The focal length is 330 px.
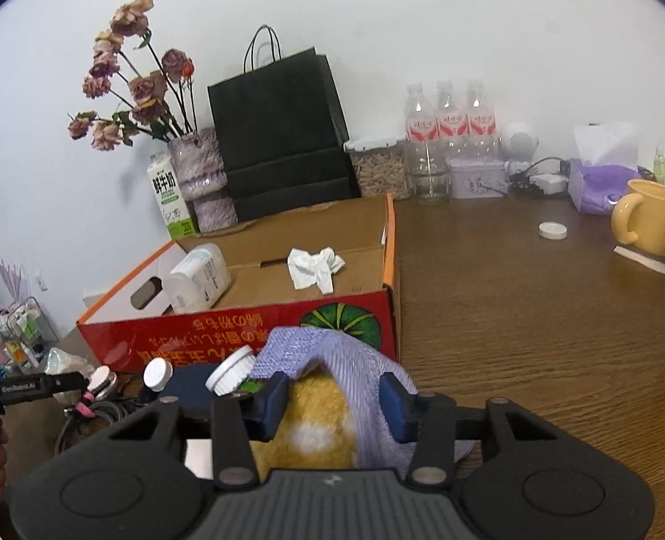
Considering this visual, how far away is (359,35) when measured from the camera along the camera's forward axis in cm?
56.9

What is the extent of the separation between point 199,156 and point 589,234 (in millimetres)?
730

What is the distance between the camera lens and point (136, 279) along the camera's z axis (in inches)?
14.89

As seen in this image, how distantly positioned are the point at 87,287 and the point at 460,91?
1.467 meters

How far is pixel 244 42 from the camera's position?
613 mm

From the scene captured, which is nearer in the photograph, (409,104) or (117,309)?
(117,309)

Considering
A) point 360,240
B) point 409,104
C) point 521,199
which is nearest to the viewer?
point 360,240

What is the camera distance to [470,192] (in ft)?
1.816

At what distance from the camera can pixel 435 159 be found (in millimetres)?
568

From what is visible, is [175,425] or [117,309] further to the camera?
[117,309]

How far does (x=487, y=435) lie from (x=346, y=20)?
757 millimetres

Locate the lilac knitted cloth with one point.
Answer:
(355, 358)

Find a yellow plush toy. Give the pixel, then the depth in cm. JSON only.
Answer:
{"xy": [311, 419], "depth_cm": 11.8}

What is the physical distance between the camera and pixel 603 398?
0.152 meters

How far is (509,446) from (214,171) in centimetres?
72.9

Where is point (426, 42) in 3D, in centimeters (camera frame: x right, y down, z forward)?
(19.3, -48.1, 54.8)

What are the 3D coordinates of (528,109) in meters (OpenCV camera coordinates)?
(0.419, -0.358, 0.559)

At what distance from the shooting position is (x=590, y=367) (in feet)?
0.586

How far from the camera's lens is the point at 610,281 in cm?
25.4
